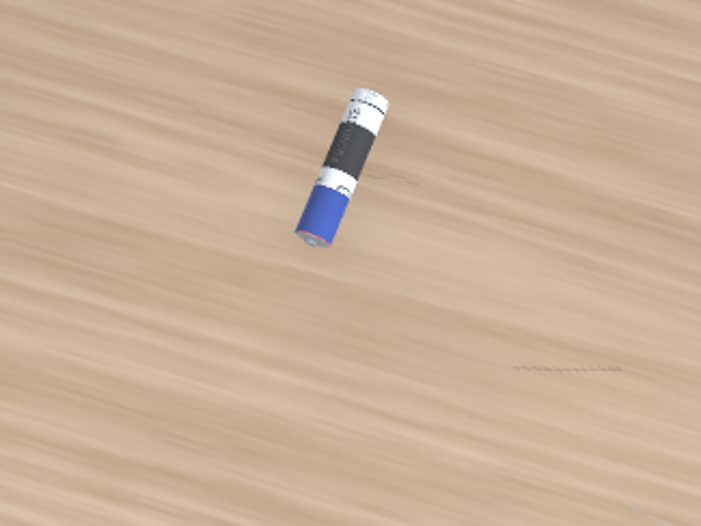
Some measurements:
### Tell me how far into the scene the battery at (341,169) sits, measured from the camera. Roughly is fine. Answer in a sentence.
Relative to the camera, the battery at (341,169) sits at a depth of 29 cm.

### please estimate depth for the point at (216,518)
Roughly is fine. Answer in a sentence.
The photo places the point at (216,518) at a depth of 28 cm.

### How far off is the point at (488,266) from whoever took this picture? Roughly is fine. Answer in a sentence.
The camera is separated from the point at (488,266) by 29 cm.

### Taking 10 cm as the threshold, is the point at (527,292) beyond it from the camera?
yep

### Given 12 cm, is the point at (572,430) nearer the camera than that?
nope

